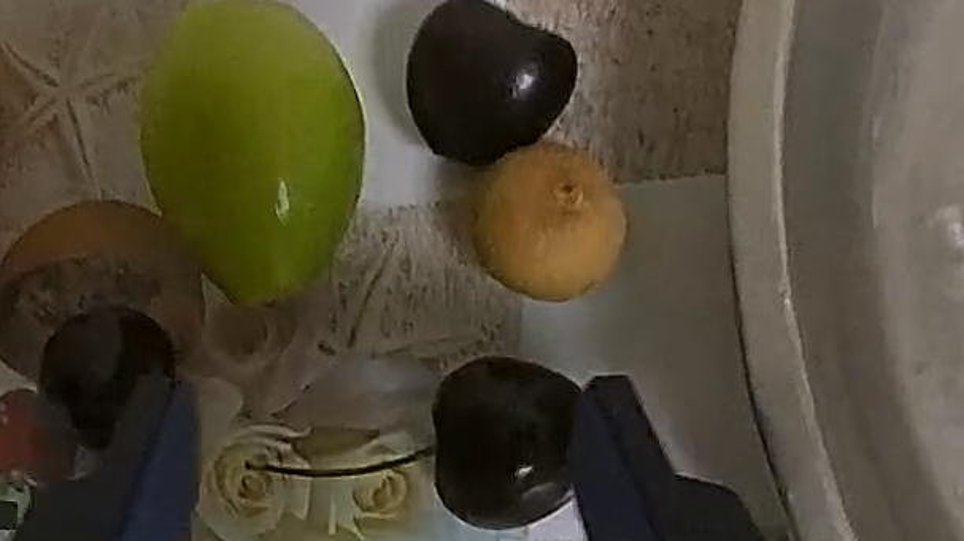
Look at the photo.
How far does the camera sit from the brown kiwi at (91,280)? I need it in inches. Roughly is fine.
8 inches
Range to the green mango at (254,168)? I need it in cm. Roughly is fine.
15 centimetres
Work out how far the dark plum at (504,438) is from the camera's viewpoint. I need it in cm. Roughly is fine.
14 centimetres
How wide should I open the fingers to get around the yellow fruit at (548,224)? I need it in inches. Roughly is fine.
1 inch
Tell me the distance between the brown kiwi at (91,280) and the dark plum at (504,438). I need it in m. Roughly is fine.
0.09 metres
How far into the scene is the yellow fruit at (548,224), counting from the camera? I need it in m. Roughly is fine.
0.15 metres
